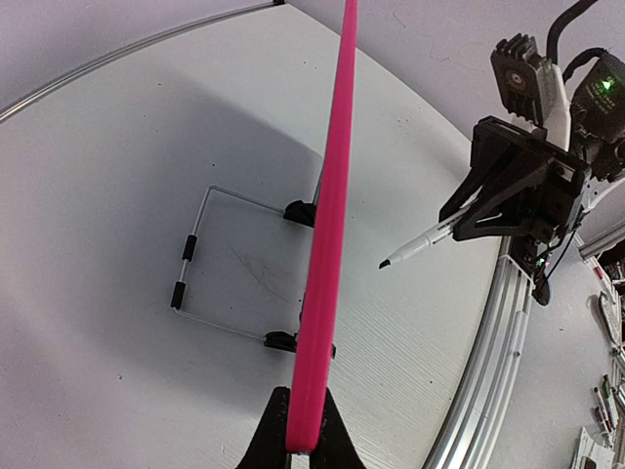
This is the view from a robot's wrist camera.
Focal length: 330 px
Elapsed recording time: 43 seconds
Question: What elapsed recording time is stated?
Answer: 43 seconds

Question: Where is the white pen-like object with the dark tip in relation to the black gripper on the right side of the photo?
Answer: Between the gripper's fingers

Question: So how far away from us is pixel (75, 119) in this picture?
Answer: Approx. 35.9 cm.

Question: Give the 3D distance separating pixel (325, 418) and the marker at (425, 239).
Answer: Approx. 14.6 cm.

Question: Which is the closer of the two, pixel (508, 266) or pixel (408, 404)?
Answer: Pixel (408, 404).

Question: Give me the range from the camera to the marker at (425, 239).
Answer: Approx. 19.4 cm.

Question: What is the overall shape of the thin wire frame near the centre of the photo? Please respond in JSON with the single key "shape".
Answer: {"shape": "rectangle"}

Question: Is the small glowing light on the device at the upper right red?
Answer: No, the small light is green.

